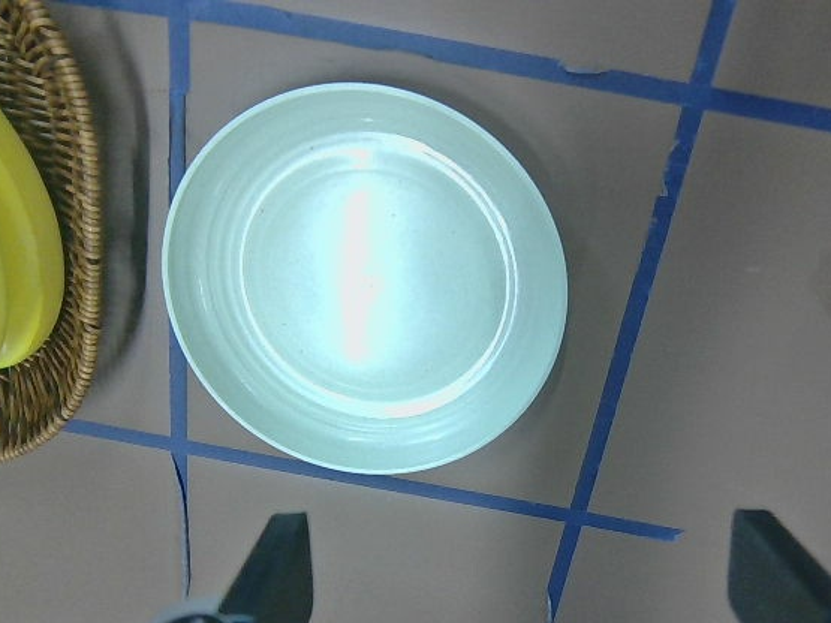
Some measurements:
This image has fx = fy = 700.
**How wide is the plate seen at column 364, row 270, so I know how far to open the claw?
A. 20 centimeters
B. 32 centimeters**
A.

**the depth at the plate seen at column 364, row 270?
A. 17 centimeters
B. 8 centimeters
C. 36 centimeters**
C.

